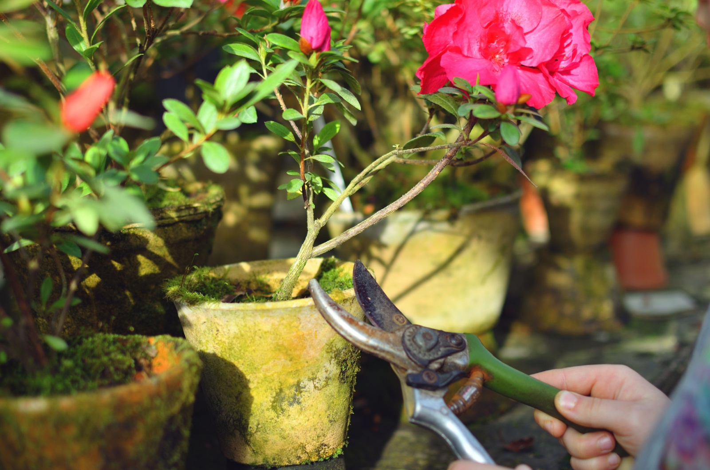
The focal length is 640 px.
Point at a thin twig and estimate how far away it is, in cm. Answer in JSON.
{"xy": [400, 200], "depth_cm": 37.8}
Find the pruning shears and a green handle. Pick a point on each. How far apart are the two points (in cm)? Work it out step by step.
Pruning shears: at (432, 365), depth ~ 34.8 cm
Green handle: at (520, 385), depth ~ 35.9 cm
Offset in the image plane ~ 5.2 cm
Depth offset = 35.9 - 34.8 = 1.1 cm
Total distance = sqrt(offset in the image plane**2 + depth offset**2) = sqrt(5.2**2 + 1.1**2) = 5.3 cm
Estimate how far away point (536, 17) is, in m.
0.361
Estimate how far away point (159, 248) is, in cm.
42.6
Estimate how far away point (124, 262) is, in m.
0.417
